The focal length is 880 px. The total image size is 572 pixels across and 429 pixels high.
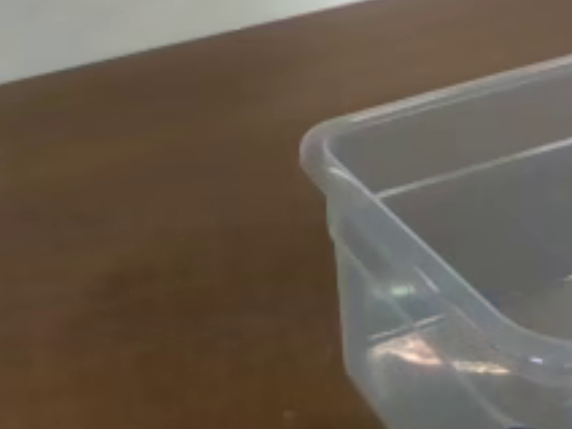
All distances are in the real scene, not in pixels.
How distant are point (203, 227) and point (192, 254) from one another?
2.4cm

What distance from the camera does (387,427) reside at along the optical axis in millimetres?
328

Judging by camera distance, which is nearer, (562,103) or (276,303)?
(562,103)

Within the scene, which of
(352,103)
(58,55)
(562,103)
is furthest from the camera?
(58,55)

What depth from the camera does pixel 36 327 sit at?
377 mm

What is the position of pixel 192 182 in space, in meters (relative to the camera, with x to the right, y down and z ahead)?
(-0.051, -0.017, 0.474)

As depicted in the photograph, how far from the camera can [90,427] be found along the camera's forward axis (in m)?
0.329

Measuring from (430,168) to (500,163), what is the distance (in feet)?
0.097

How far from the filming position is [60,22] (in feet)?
1.959

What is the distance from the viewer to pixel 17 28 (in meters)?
0.586

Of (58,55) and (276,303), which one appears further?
(58,55)

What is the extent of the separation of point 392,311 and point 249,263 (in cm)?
14.1

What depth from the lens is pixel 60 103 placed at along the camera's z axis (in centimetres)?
56.4

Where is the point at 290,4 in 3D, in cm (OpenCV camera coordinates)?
(0.1, -15.6, 66.1)

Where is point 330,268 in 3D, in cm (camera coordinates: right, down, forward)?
(1.7, 2.4, 40.9)

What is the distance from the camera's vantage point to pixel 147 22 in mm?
623

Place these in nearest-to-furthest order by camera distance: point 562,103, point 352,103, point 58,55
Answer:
1. point 562,103
2. point 352,103
3. point 58,55

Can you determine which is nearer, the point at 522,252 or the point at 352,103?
the point at 522,252

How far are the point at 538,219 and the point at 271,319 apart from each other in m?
0.110

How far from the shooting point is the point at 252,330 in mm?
374

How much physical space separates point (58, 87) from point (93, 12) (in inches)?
2.39

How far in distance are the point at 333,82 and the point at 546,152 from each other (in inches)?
9.22

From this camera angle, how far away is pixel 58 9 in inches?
23.26
